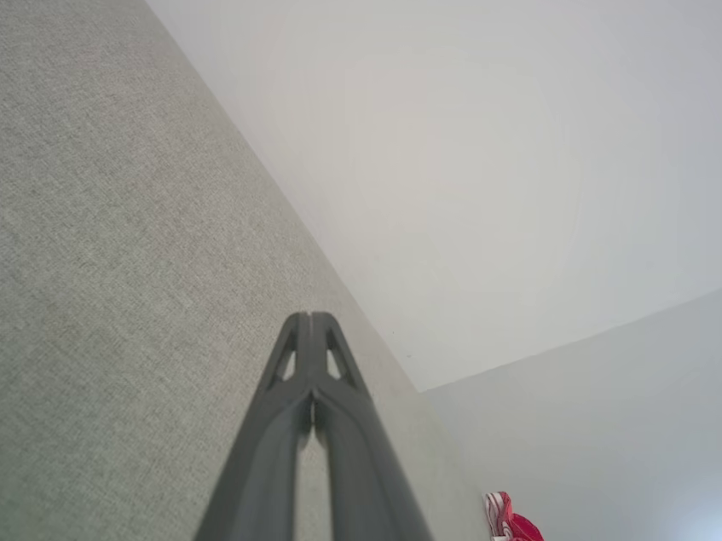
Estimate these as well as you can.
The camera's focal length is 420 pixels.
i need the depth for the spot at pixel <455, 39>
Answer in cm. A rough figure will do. 56 centimeters
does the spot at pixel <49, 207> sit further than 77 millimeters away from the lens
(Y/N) Y
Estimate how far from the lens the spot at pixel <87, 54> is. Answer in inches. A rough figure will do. 10 inches
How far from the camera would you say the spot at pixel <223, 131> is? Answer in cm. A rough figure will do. 39 centimeters
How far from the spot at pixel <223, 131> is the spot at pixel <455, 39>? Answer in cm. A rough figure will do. 34 centimeters
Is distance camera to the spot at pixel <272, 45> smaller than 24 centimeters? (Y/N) N
